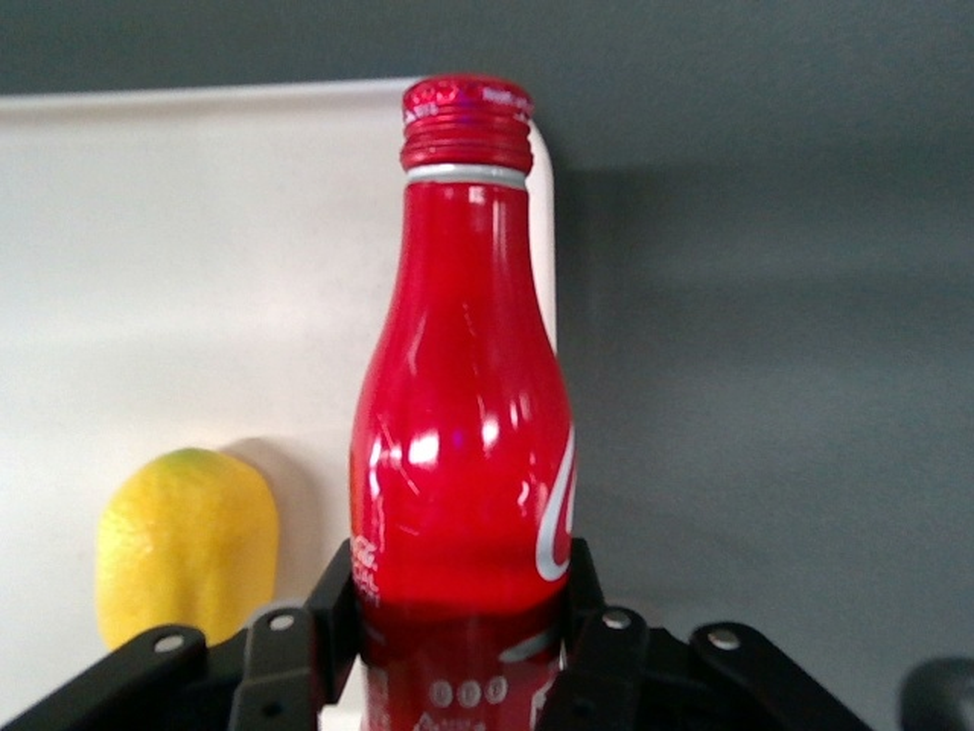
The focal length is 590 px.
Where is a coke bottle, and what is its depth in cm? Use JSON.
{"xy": [461, 465], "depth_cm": 11.0}
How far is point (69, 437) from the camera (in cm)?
22.0
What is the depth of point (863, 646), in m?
0.23
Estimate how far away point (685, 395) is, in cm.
21.3
